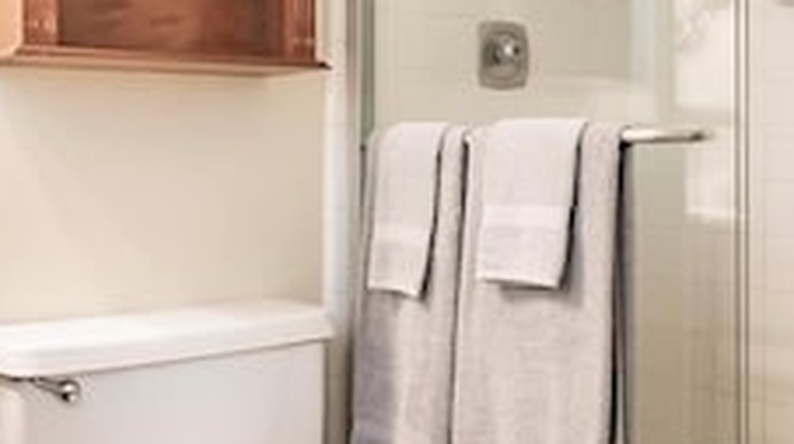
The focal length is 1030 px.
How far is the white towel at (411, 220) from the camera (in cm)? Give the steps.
Opposite edges: (411, 123), (390, 294)
True span ≈ 28.4 cm
Span in pixels = sqrt((411 - 390)^2 + (294 - 123)^2) = 172 px
Depth = focal length * true span / span in pixels = 1030 * 28.4 / 172 = 170.1 cm
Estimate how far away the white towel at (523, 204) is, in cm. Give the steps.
Opposite edges: (531, 118), (513, 288)
True span ≈ 24.4 cm
Span in pixels = sqrt((531 - 513)^2 + (288 - 118)^2) = 171 px
Depth = focal length * true span / span in pixels = 1030 * 24.4 / 171 = 147.0 cm
